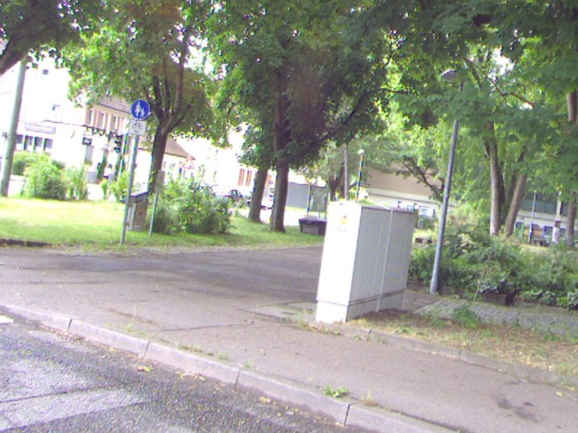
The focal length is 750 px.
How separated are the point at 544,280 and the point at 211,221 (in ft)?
34.5

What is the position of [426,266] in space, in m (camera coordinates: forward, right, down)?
(14.75, 2.73, 0.97)

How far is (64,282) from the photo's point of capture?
9820 mm

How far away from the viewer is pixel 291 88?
2452cm

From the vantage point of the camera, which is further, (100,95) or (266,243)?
(100,95)

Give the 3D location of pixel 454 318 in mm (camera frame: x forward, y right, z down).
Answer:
(10429, 2331, 1388)

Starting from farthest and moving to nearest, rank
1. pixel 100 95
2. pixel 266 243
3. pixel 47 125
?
pixel 47 125
pixel 100 95
pixel 266 243

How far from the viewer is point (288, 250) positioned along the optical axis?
69.7 feet

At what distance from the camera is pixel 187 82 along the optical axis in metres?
34.6

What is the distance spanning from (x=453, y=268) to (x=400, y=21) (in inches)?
243

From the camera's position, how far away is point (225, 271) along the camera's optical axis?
13794mm

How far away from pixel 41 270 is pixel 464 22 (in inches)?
260

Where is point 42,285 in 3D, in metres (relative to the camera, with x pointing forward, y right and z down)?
(9.43, -2.85, 0.77)

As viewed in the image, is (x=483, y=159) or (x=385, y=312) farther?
(x=483, y=159)

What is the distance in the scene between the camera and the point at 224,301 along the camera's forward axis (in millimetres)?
9889

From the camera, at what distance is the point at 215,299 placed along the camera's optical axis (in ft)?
32.4

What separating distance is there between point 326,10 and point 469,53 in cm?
226

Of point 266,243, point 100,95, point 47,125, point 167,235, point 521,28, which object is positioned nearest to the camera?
point 521,28

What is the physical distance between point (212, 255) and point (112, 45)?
12.8 m

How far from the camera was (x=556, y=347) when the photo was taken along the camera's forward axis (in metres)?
8.31

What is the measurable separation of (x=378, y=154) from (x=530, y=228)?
574 inches

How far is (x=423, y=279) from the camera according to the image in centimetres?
1478

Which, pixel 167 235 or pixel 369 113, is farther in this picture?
pixel 369 113
